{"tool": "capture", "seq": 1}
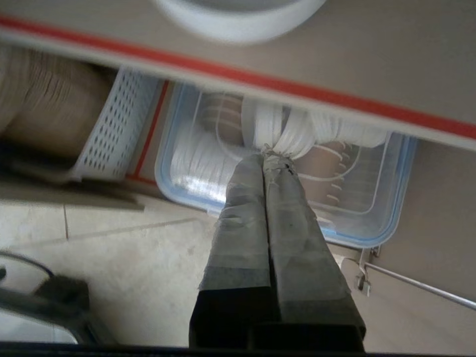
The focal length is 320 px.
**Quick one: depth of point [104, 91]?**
I'd say 46.3 cm.

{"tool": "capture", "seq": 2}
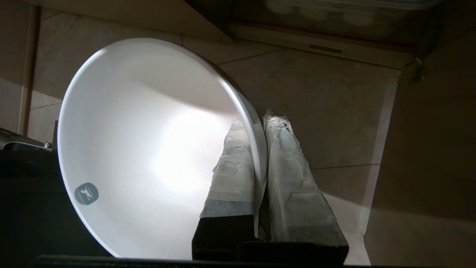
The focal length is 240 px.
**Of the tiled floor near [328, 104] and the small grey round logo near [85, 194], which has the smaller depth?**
The small grey round logo is closer.

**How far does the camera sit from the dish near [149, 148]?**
Close to 15.9 cm.

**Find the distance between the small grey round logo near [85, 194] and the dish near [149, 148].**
4.4 cm or so.

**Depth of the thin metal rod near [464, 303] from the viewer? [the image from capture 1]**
Its depth is about 27.4 cm.

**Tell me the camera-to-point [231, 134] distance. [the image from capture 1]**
Looks like 42.1 cm.

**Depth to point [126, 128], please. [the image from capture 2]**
15.3 cm, roughly.

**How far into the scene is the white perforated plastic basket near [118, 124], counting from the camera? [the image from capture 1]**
Depth: 50.1 cm.

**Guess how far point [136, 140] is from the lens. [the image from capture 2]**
It's about 15.6 cm away.

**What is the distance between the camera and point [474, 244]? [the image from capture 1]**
Looks like 28.1 cm.

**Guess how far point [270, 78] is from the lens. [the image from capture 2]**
I'd estimate 67.9 cm.

